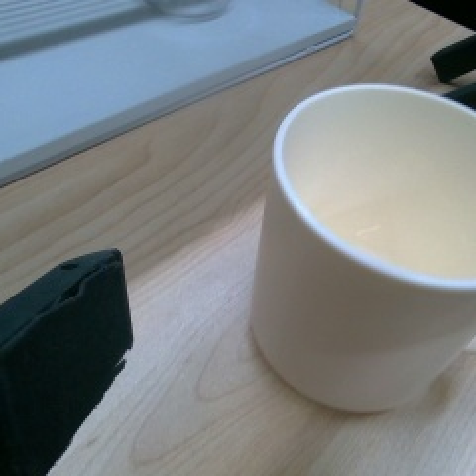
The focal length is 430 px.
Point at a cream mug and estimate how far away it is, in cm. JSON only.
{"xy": [411, 225], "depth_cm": 17.9}
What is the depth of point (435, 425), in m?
0.171
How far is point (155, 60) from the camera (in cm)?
27.1
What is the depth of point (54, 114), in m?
0.228
